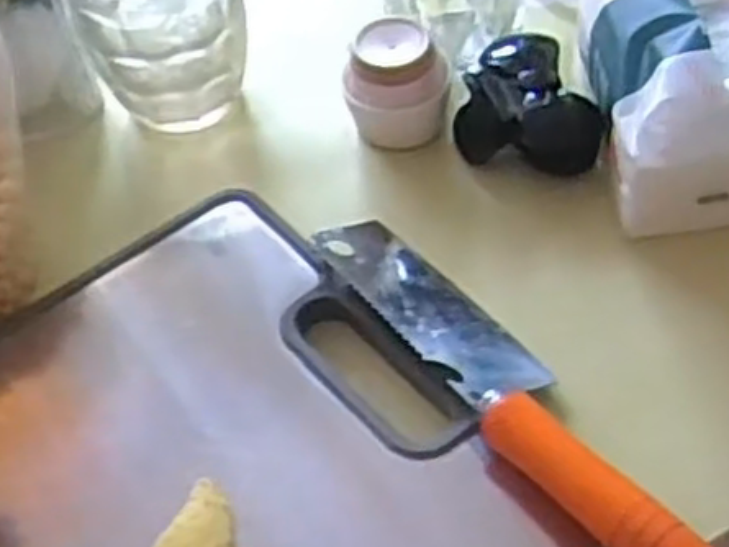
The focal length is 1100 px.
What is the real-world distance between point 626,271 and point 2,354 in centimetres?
26.8

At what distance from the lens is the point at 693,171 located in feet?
1.503

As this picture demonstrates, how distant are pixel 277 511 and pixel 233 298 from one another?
127 millimetres

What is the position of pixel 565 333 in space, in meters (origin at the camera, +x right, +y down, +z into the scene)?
(0.084, 0.025, 0.453)

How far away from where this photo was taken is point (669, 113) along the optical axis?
44.1 cm

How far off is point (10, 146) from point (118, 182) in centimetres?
7.6

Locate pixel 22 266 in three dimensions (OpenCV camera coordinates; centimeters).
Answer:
(-13.9, -0.3, 47.1)

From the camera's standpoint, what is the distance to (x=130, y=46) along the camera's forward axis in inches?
19.86

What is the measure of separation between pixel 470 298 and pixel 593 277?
54mm

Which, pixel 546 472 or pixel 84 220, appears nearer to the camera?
pixel 546 472

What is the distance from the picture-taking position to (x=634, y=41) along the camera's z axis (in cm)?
47.1

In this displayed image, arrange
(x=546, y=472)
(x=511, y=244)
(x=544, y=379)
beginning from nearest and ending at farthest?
(x=546, y=472) < (x=544, y=379) < (x=511, y=244)

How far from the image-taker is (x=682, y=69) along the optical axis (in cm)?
44.3

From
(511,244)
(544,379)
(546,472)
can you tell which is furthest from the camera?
(511,244)

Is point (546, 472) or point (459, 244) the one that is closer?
point (546, 472)

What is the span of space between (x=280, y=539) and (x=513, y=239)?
255 mm

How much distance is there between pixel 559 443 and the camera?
1.247ft

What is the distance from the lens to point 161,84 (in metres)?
0.531

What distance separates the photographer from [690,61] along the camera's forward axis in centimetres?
44.2

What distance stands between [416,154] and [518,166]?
49 mm

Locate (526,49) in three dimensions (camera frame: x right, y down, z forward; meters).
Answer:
(0.080, -0.110, 0.536)

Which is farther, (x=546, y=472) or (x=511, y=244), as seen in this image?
(x=511, y=244)

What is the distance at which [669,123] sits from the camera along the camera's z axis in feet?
1.451
